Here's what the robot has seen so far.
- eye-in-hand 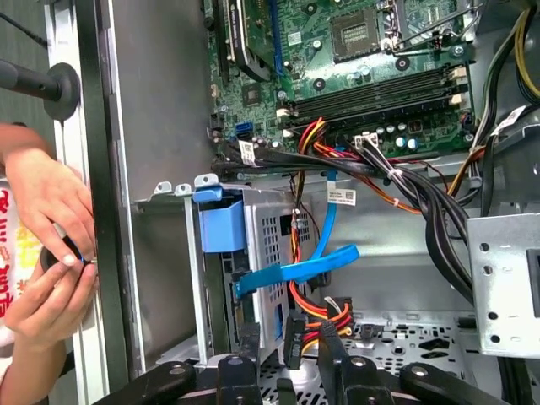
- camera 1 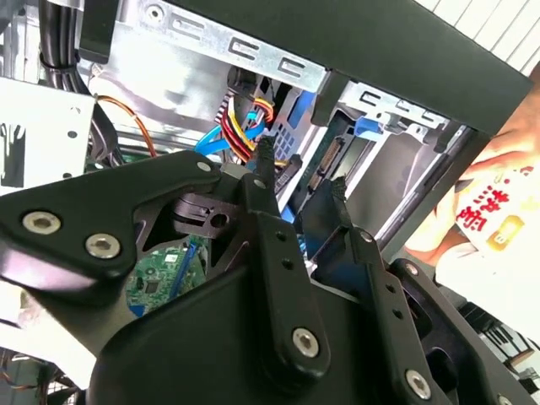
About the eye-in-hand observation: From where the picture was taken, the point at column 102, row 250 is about 0.219 meters away.
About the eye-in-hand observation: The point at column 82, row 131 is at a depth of 0.482 meters.
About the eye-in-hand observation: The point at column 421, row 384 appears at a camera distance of 0.101 meters.
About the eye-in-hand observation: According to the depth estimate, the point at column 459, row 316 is 0.287 meters from the camera.
